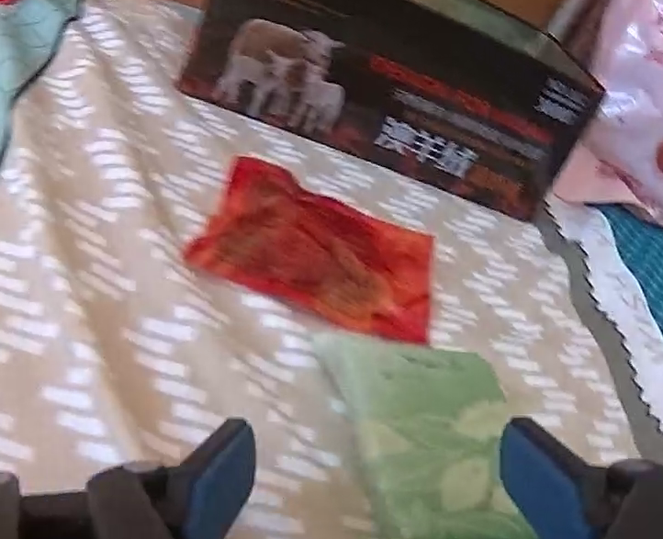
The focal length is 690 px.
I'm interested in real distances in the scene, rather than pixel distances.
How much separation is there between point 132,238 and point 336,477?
101 mm

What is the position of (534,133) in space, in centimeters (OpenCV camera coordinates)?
(10.2, -6.9, 32.9)

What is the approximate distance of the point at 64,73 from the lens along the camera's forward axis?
11.10 inches

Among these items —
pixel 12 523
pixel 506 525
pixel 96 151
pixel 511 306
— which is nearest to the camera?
pixel 12 523

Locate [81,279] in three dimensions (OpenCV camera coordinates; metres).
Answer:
(-0.076, 0.003, 0.198)

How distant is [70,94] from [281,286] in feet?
0.432

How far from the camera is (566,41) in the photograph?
490mm

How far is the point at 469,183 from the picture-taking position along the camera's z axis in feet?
1.137

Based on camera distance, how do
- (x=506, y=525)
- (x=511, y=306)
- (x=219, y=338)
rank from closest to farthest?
1. (x=506, y=525)
2. (x=219, y=338)
3. (x=511, y=306)

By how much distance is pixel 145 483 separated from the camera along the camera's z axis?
0.096 m

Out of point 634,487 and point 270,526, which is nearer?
point 634,487

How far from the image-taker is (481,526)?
0.554 ft

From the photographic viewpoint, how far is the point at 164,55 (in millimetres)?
340

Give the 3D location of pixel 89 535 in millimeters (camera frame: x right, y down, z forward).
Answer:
(-35, 38, 89)

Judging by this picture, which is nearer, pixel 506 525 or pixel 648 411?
pixel 506 525

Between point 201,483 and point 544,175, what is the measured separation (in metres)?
0.288

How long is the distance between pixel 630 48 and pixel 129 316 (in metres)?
0.329

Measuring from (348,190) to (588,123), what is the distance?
0.132 metres

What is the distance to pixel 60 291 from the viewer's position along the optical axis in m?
0.187

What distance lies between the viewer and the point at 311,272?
24.0cm

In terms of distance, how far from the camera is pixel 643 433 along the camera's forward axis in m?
0.253

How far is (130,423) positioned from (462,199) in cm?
23.0

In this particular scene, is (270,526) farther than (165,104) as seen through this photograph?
No
